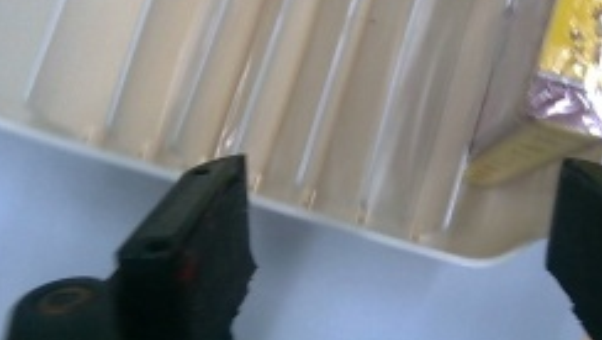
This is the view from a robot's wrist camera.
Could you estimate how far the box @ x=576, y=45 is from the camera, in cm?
12.7 centimeters.

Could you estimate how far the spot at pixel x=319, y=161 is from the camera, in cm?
24.9 centimeters.

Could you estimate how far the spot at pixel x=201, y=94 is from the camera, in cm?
24.1 centimeters.

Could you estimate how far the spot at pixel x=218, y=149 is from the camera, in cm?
24.8 centimeters.

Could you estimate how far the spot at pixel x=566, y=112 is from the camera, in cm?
12.8 centimeters.

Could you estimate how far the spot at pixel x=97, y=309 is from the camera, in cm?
6.8 centimeters.

